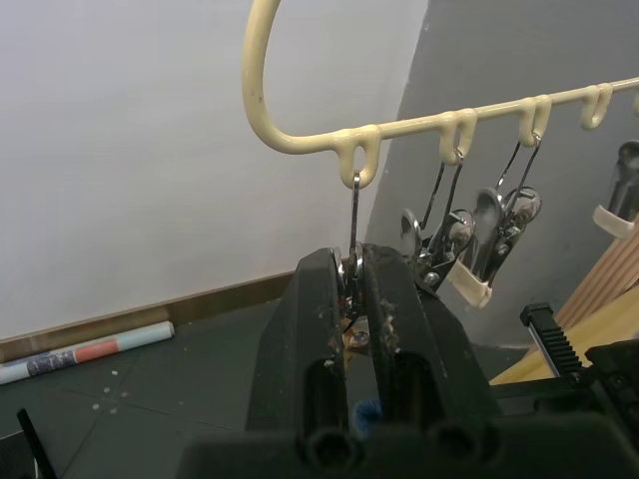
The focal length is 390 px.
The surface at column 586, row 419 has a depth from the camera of 52 mm.
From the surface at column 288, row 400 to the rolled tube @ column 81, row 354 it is 1111 mm.
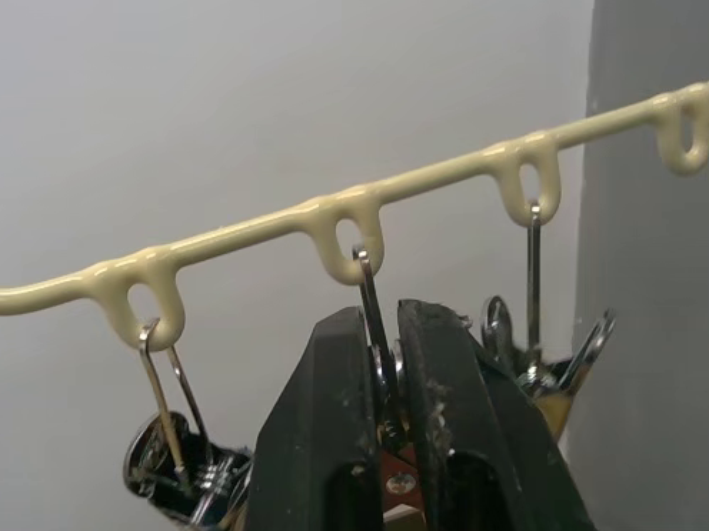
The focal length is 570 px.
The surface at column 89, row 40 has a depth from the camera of 572 mm.
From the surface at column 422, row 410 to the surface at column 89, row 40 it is 624 mm.
